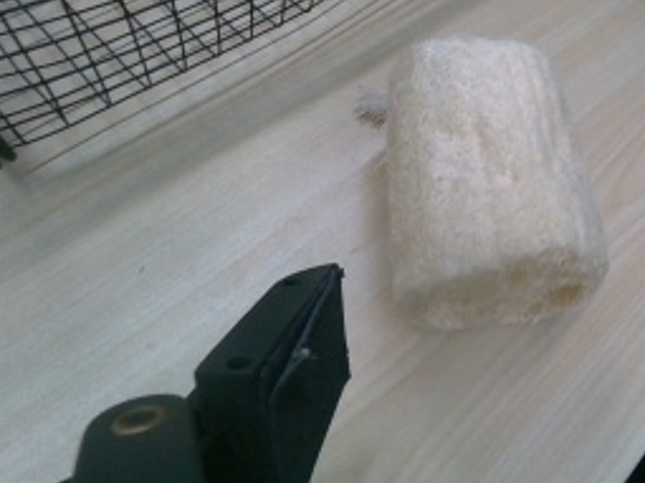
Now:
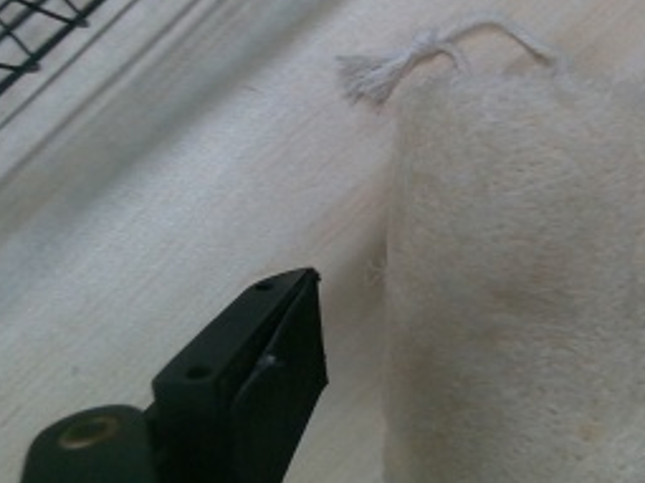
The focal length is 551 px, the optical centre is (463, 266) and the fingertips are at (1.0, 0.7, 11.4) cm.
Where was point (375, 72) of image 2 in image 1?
[378, 101]
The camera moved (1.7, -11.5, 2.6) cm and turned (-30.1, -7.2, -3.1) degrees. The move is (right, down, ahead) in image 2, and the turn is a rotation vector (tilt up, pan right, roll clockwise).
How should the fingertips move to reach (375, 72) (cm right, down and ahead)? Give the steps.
Same point in image 1: (378, 101)
Lens distortion: small
With the camera's turn undone = (378, 101) rotated by (30.1, 7.2, 3.1) degrees = (453, -319)
Disparity in y = -319 - 72 = -391 px
Pixels from centre = -319 - 266 = -585 px
Depth = (focal length * move down - pixels from centre * move ahead) / disparity = (551 * (-11.5) - (-585) * 2.6) / (-391) = (-6336.5 - (-1521)) / (-391) = -4815.5 / (-391) = 12.3 cm
Right of the camera = (x - centre x) * depth / focal length = (375 - 463) * 12.3 / 551 = -2.0 cm
Down from the camera = (y - centre y) * depth / focal length = (72 - 266) * 12.3 / 551 = -4.3 cm
From the fingertips = (right, down, depth) - fingertips = (-2.0, -4.3, 12.3) - (1.0, 0.7, 11.4) = (-3.0, -5.0, 0.9) cm
Would the fingertips close on that exact spot? no
